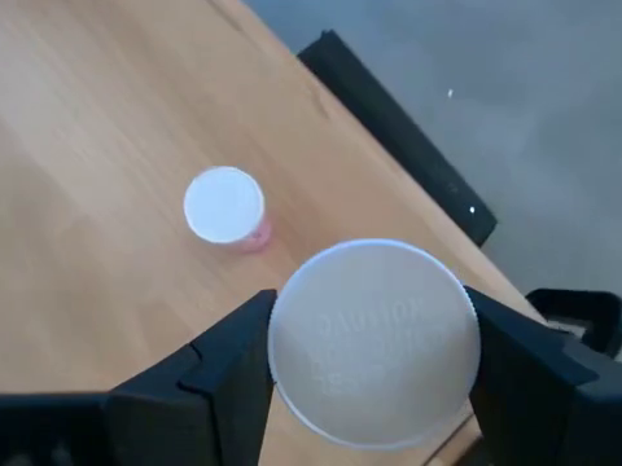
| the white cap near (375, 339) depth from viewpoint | 8.8 cm |
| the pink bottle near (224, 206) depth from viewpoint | 14.1 cm |
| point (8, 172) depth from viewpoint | 20.5 cm |
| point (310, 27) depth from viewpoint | 127.0 cm |
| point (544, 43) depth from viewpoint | 125.1 cm |
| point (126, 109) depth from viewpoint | 20.8 cm |
